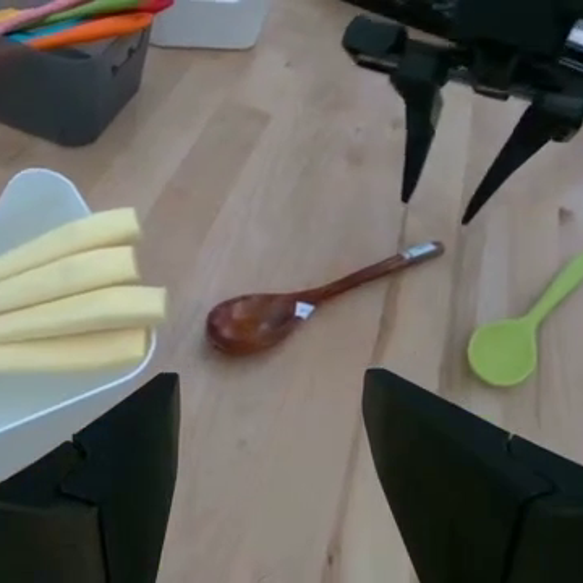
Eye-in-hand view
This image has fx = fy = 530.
which way to nudge the arm for the brown spoon at (313, 305), left or right
Right
Would lining up on the green spoon at (523, 326) mean heading right? Write 1 for yes and 0 for no.
1
I want to know how far the green spoon at (523, 326) is from the camera. (Unit: metres)
Approx. 0.372 m
How far to go forward till I'm level with the brown spoon at (313, 305), in metres?
Approx. 0.235 m
